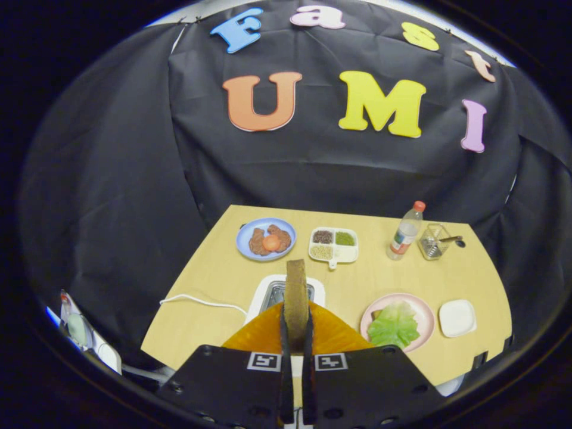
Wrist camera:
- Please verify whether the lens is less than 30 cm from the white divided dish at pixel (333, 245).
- No.
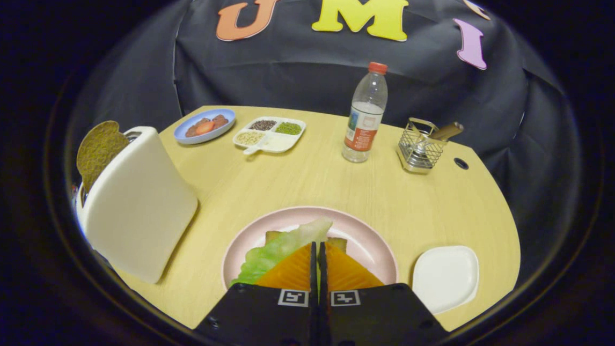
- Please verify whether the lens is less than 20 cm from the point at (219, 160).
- No.
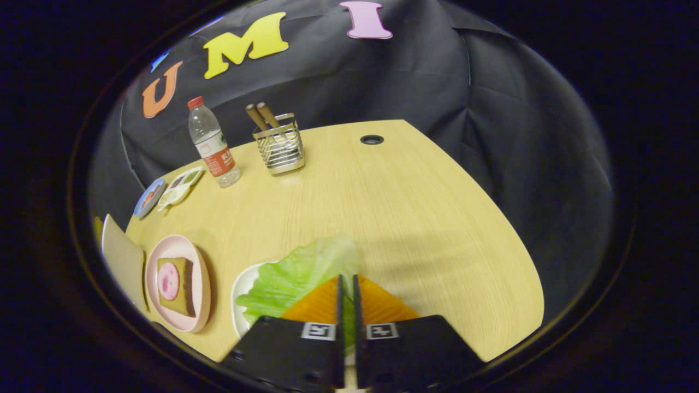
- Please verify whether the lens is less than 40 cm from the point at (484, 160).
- No.
